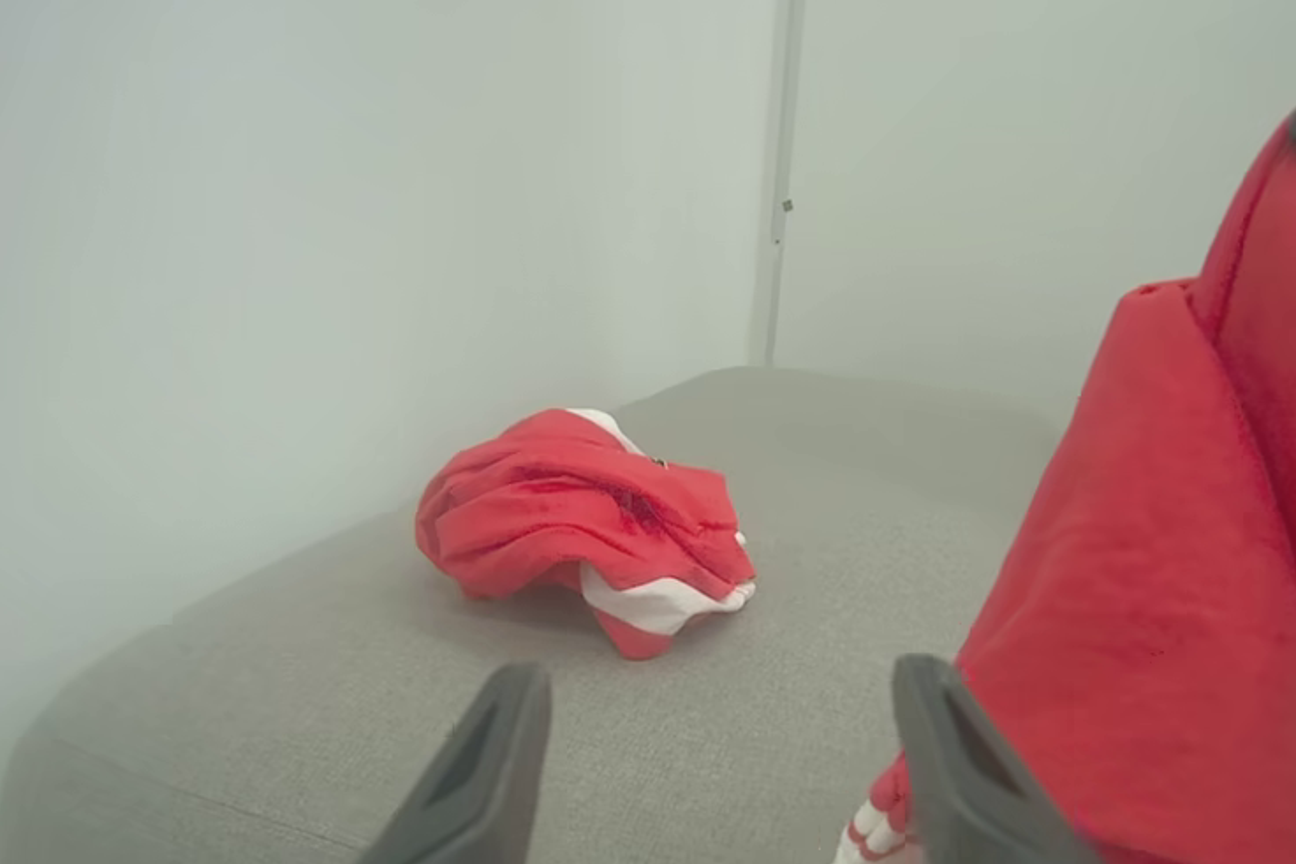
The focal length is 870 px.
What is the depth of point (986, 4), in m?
1.279
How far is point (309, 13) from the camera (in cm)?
61.8
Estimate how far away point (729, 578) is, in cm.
47.2
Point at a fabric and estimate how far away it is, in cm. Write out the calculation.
Location: (552, 505)
Opposite edges: (444, 468), (754, 589)
Span in pixels = sqrt((754 - 444)^2 + (589 - 468)^2) = 333 px
Real span ≈ 17.9 cm
Distance from the camera = focal length * real span / span in pixels = 870 * 17.9 / 333 = 46.8 cm
